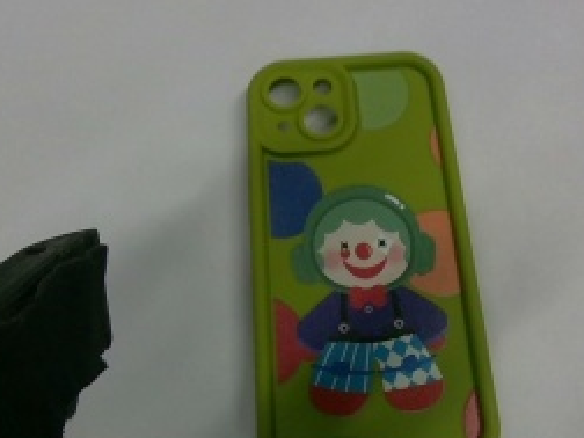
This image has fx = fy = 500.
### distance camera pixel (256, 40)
The camera is 8.5 inches from pixel (256, 40).

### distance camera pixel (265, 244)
The camera is 6.9 inches from pixel (265, 244).

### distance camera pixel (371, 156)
The camera is 7.2 inches from pixel (371, 156).

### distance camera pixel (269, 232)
The camera is 7.0 inches from pixel (269, 232).

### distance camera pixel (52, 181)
The camera is 7.9 inches from pixel (52, 181).

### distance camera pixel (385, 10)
The camera is 8.5 inches from pixel (385, 10).

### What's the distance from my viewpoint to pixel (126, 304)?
I'd estimate 7.2 inches.

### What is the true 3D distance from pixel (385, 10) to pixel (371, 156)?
Roughly 3.0 inches in a straight line.

